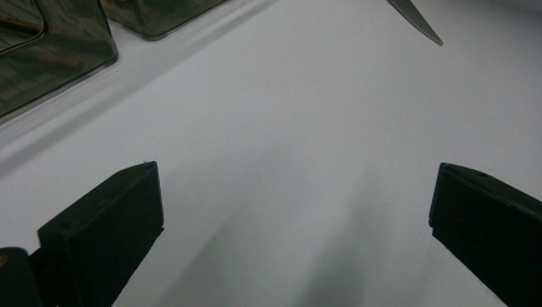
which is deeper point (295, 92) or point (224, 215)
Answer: point (295, 92)
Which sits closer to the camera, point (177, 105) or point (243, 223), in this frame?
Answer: point (243, 223)
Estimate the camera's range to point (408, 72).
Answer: 0.206 m
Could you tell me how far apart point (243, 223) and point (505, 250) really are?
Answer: 0.092 m
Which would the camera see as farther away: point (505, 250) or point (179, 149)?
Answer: point (179, 149)
